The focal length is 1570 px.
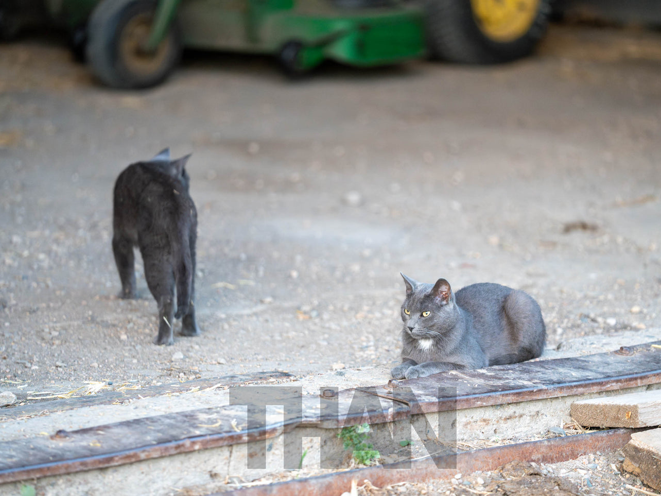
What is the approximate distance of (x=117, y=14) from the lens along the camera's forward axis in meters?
18.1

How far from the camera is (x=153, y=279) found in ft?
28.9

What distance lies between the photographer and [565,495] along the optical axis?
240 inches

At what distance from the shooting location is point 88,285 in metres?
10.3

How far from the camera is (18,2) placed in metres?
21.6

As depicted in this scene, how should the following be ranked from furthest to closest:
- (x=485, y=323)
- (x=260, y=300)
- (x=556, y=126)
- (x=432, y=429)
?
1. (x=556, y=126)
2. (x=260, y=300)
3. (x=485, y=323)
4. (x=432, y=429)

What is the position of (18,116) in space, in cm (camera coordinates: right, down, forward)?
(-343, -145, 1729)

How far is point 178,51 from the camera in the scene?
64.4ft

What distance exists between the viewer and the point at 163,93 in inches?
746

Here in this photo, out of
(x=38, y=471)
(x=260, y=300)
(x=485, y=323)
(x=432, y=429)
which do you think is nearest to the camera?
(x=38, y=471)

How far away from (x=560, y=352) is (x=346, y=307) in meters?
2.23

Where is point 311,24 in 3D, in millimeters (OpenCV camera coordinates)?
(-226, -2685, 18893)

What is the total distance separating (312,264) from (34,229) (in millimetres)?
2211

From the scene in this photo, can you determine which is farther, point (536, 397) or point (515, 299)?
point (515, 299)

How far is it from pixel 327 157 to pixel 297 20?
3542 mm

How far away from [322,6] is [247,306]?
10095mm

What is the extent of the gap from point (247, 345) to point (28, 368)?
1.38 m

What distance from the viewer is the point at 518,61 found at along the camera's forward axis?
2231 centimetres

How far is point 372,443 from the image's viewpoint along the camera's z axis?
20.7 feet

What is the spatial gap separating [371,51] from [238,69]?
246cm

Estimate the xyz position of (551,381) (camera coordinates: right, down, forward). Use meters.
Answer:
(0.97, 0.58, 6.87)

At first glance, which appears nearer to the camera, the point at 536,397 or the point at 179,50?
the point at 536,397

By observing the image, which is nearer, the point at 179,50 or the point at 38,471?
the point at 38,471
